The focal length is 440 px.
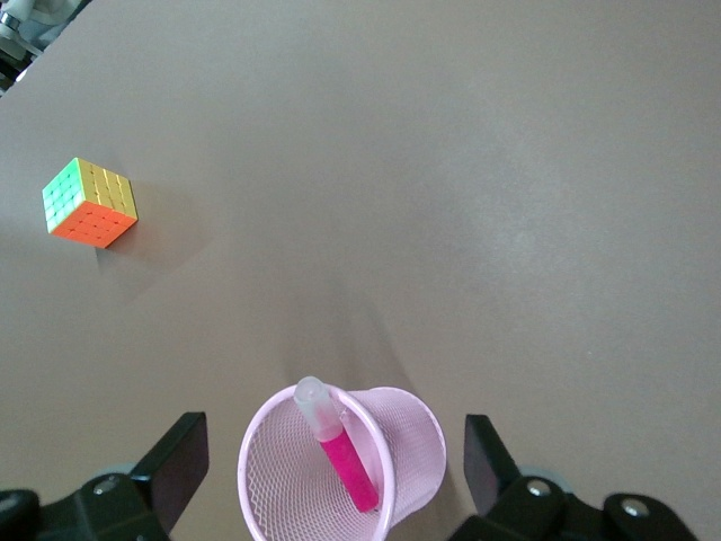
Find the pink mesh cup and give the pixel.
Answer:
(410, 424)

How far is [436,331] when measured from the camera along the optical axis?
296 mm

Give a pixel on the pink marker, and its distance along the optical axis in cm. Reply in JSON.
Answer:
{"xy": [344, 462], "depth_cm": 23.8}

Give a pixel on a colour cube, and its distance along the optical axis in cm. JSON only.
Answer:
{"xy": [90, 202], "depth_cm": 42.1}

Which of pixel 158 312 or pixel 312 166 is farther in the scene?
pixel 158 312

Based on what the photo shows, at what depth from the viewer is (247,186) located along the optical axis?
40.3 cm

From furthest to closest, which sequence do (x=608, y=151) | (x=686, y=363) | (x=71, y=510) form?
1. (x=608, y=151)
2. (x=686, y=363)
3. (x=71, y=510)

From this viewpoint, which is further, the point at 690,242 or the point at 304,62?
the point at 304,62

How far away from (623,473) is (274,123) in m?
0.375

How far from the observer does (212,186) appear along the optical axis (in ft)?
1.391

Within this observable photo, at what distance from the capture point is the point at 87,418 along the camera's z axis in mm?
438

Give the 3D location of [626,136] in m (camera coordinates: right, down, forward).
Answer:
(0.163, -0.086, 0.268)

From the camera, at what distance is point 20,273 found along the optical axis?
0.552m

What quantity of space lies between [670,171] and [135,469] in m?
0.299

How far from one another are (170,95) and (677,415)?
0.535 m

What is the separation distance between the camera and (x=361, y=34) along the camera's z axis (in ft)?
1.244

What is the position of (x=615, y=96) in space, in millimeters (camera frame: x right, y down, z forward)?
(160, -114, 275)

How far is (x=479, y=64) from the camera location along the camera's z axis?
322mm

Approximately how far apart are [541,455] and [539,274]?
0.355ft

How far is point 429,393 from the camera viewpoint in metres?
0.290
